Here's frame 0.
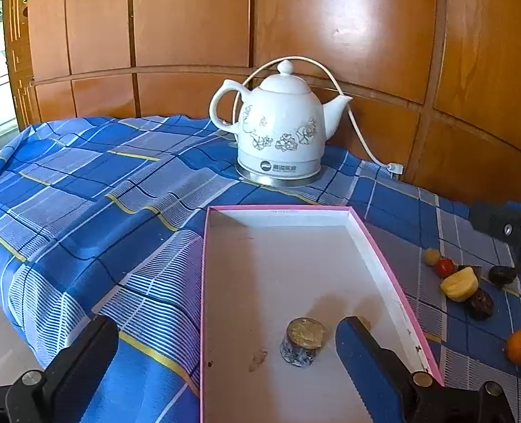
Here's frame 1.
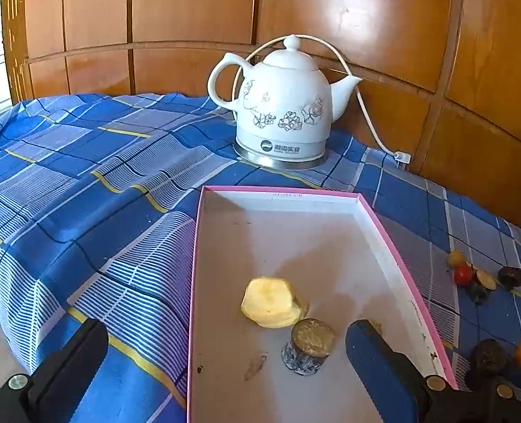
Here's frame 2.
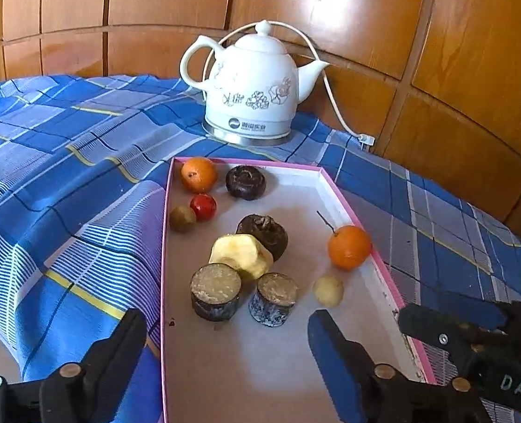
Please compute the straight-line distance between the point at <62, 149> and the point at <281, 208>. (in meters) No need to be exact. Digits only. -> 0.30
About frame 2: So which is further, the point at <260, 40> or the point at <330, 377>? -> point at <260, 40>
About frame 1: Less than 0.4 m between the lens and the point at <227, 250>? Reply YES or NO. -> YES
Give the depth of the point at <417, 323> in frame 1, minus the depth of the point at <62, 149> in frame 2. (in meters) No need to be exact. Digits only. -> -0.11
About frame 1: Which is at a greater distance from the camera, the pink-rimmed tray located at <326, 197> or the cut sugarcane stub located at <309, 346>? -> pink-rimmed tray
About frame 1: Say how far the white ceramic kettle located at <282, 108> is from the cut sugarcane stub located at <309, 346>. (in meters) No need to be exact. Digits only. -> 0.31
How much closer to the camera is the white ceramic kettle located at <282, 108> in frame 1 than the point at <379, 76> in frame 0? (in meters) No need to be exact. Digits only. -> 0.11
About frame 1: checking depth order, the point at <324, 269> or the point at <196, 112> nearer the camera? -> point at <324, 269>
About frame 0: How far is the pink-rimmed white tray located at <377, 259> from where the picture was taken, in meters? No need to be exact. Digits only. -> 0.29
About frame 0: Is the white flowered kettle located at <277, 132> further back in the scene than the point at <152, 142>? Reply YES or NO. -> NO
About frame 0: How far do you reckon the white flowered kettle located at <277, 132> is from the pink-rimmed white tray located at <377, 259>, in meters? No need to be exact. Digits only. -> 0.23
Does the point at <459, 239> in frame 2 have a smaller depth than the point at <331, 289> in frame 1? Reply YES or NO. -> NO
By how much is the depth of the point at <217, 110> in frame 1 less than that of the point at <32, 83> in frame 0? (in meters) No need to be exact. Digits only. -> 0.33
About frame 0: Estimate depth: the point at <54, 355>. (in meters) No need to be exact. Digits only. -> 0.20
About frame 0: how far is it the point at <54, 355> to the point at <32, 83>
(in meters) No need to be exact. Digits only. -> 1.38
